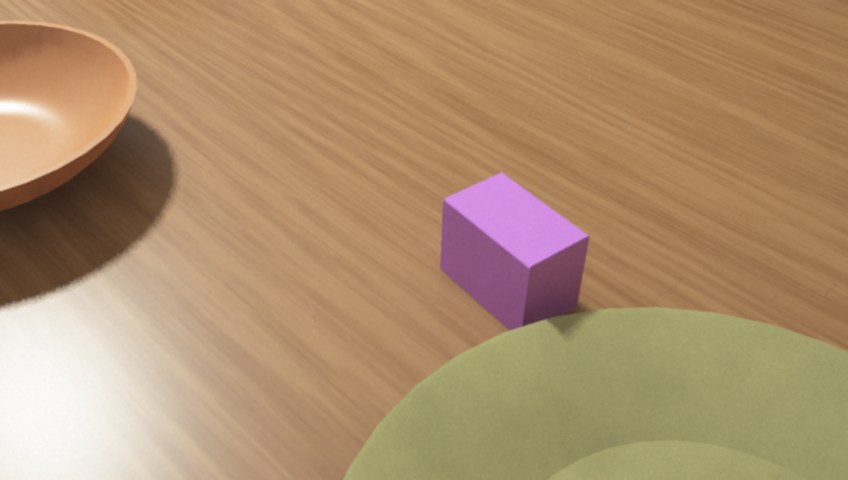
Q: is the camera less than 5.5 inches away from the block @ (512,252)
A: No.
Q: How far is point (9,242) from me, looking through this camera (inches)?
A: 14.4 inches.
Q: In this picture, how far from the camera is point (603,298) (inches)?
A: 13.7 inches.
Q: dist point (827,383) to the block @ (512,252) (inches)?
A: 4.4 inches.
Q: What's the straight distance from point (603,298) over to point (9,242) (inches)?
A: 9.4 inches.
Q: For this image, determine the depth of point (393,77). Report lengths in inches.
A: 18.6 inches.
